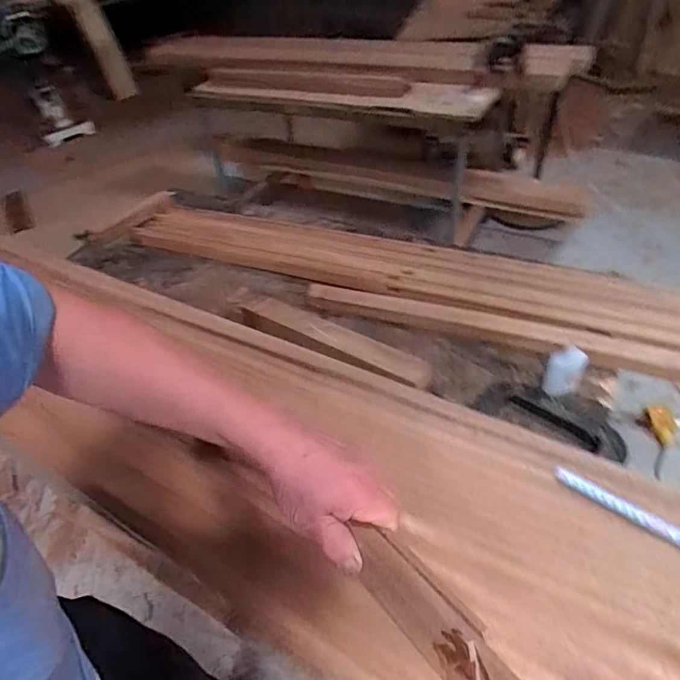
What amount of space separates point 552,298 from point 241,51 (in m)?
1.834

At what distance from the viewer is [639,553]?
0.438m

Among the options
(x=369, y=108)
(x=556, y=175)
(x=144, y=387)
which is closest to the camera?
(x=144, y=387)

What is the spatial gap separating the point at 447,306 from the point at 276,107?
1.498 metres

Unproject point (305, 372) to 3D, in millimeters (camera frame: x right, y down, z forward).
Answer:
(-50, 47, 665)

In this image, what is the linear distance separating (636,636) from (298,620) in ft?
0.991

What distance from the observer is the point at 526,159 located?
224.3 cm

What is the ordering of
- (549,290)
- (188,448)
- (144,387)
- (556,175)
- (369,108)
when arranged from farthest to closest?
1. (556,175)
2. (369,108)
3. (549,290)
4. (188,448)
5. (144,387)

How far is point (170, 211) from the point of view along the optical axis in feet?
3.853

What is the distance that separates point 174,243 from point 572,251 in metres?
1.894

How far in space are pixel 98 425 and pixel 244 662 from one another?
807 mm

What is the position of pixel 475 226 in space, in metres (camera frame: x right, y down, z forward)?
(0.599, -0.503, 2.023)

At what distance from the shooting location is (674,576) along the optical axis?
42.0 cm

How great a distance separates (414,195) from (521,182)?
51.2 centimetres

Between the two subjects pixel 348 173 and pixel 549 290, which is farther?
pixel 348 173

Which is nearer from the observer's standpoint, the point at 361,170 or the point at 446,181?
the point at 446,181

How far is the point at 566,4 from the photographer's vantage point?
1.559m

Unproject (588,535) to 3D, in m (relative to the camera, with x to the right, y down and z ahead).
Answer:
(0.247, 0.195, 0.455)

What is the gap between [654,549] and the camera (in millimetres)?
439

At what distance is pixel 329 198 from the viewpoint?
266.0 cm

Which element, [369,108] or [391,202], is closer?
[369,108]

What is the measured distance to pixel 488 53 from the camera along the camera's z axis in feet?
4.752

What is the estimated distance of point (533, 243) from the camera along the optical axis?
2.101 meters
